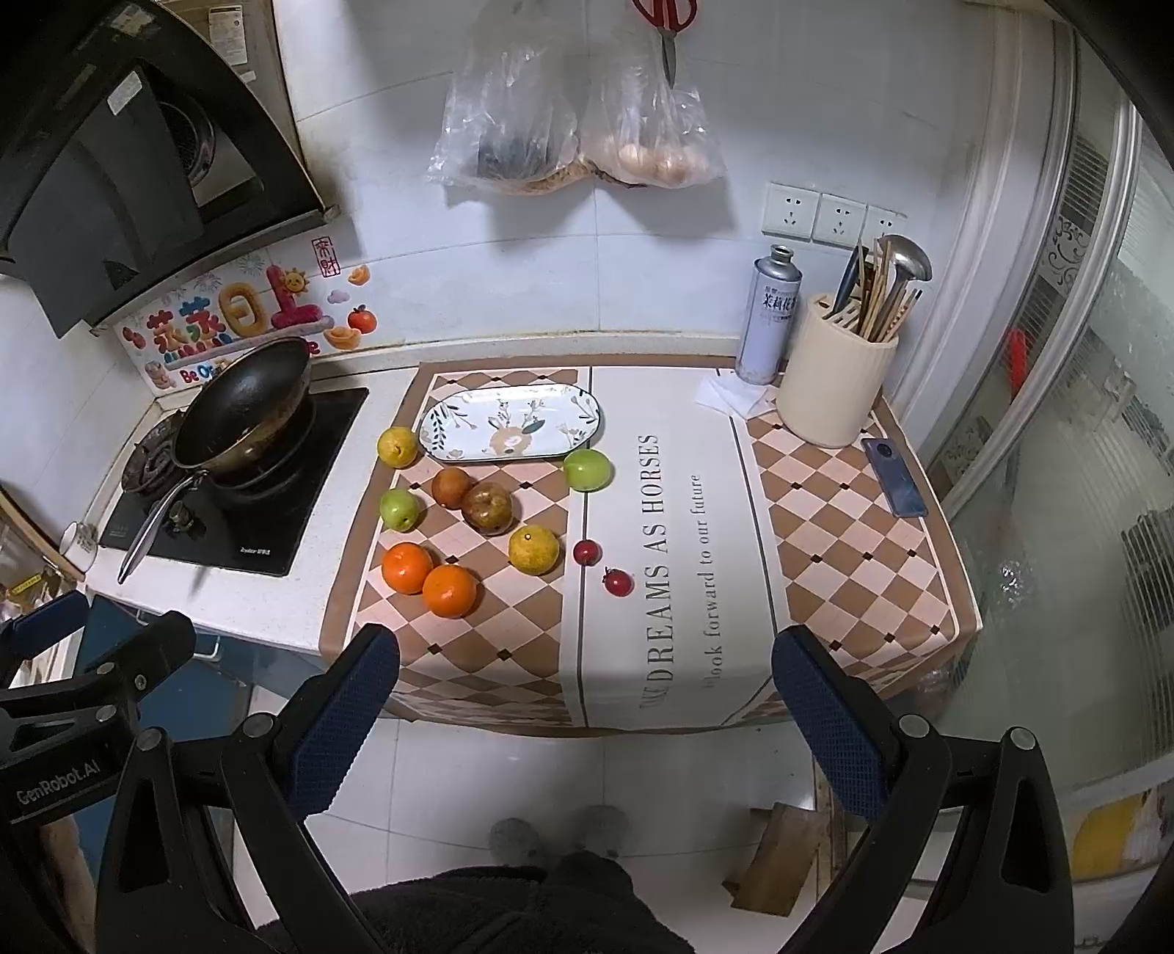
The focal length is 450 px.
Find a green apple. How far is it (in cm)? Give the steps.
Pixel: (588, 468)
Endpoints: (566, 476), (610, 462)
Apparent span = √((610 − 566)² + (476 − 462)²) = 46 px
True span ≈ 6.1 cm
Distance from the camera = focal length × true span / apparent span = 450 × 6.1 / 46 = 59.7 cm
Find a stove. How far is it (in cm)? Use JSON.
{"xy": [246, 525], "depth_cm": 59.6}
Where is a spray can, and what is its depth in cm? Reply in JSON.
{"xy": [772, 306], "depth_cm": 61.4}
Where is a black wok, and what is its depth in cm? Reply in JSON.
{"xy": [246, 405], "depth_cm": 67.2}
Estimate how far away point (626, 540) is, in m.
0.562
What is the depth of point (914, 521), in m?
0.553
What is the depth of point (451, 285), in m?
0.695
